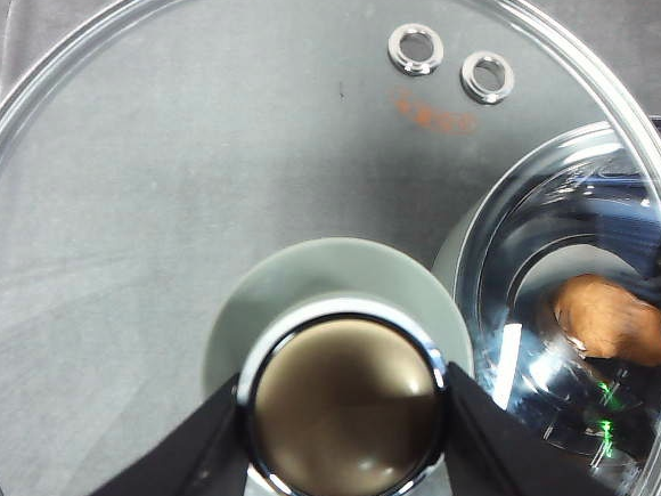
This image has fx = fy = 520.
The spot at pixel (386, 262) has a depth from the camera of 12.9 centimetres.
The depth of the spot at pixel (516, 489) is 7.5 centimetres.
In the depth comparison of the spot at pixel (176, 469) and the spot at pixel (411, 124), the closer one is the spot at pixel (176, 469).
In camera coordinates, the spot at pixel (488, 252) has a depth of 31.4 centimetres.
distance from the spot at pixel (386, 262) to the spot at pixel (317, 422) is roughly 4.3 centimetres
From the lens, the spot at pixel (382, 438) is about 10.4 centimetres away.
